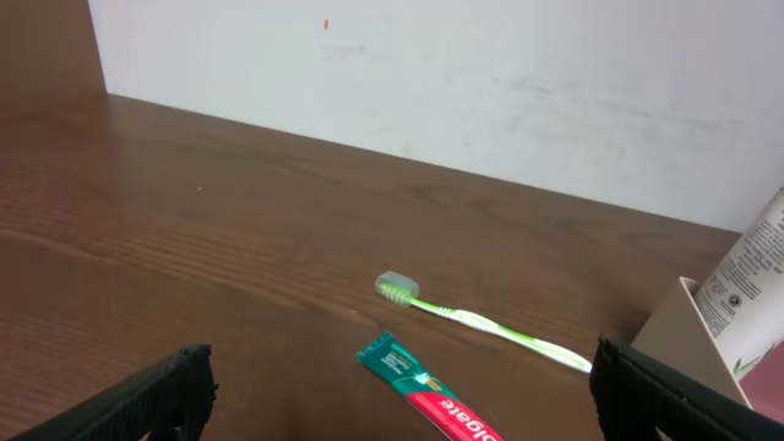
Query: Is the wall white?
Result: Yes, it's white.
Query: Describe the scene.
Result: A toothbrush and a red and green tube of toothpaste lie on a dark brown wooden surface in front of a white wall. At the right, a white printed container leans in an open box. The dark tips of a gripper show at the bottom edge.
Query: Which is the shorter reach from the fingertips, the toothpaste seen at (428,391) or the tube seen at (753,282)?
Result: the toothpaste
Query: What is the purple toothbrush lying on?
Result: The toothbrush is green and white, not purple, and it lies on a brown wooden surface.
